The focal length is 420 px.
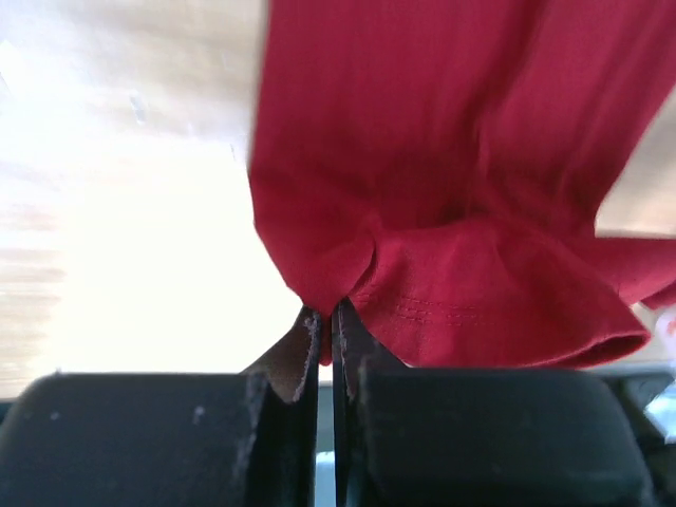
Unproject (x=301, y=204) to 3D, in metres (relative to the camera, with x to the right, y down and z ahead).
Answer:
(-0.020, -0.027, 0.221)

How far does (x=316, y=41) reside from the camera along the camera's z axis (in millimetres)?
184

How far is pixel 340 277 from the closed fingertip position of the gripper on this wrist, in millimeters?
12

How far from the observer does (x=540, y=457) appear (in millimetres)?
30

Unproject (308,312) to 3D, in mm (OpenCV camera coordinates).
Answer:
(-9, 17, 129)

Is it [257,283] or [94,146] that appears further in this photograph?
[257,283]

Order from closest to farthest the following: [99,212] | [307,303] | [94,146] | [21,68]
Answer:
[307,303] < [21,68] < [94,146] < [99,212]

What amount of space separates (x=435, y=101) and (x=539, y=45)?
56mm

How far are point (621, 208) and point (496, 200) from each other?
117 millimetres

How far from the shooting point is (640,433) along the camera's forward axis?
1.440 ft

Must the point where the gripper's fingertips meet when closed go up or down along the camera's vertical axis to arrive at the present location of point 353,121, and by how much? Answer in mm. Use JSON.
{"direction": "up", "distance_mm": 87}

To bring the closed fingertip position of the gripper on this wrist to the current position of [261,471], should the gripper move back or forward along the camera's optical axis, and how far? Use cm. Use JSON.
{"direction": "back", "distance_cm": 10.8}

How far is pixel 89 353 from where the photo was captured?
10.56 inches

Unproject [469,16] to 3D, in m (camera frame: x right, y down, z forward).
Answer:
(0.060, -0.110, 0.189)

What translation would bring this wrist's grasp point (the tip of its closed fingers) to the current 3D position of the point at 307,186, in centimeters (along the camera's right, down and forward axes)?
(-1.3, -5.5, 7.4)

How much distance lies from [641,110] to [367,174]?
166mm

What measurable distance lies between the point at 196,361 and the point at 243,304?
0.208 ft

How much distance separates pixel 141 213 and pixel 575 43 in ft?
0.785

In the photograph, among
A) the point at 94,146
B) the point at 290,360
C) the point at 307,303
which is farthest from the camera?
the point at 94,146

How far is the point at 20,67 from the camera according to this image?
0.546 feet

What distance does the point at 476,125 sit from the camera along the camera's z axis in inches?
8.88

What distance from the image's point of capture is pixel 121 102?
0.182 meters

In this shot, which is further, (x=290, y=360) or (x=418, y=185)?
(x=418, y=185)

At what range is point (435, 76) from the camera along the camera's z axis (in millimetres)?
206

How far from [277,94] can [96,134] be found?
8.5 cm

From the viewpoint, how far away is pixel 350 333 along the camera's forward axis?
0.107 meters

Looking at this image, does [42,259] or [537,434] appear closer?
[537,434]
